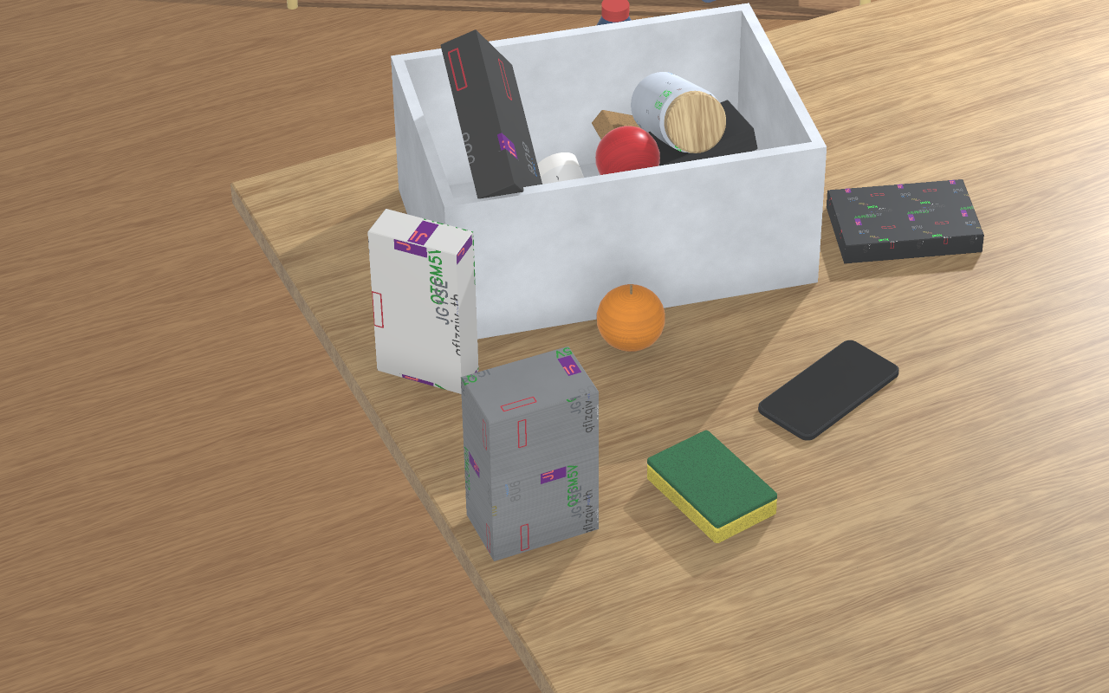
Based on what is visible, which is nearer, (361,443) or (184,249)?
(361,443)

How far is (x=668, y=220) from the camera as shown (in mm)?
2708

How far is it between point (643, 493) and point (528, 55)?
526mm

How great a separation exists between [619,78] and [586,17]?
1401mm

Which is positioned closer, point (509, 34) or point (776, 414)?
point (776, 414)

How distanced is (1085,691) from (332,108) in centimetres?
199.9

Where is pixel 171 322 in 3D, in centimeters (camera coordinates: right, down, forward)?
(-51.4, -3.2, 373.2)

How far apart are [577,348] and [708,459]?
0.23 metres

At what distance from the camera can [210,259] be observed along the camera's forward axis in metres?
3.83

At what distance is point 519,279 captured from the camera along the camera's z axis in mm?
2710

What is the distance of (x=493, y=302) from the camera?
272.1 cm

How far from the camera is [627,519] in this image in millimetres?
2549

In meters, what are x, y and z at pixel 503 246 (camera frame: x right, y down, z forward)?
(-0.049, -0.097, 2.679)

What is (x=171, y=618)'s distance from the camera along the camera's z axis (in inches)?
130.46

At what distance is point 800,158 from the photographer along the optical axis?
2698 mm

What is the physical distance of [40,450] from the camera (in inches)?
139.48

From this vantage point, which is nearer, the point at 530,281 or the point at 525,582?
the point at 525,582
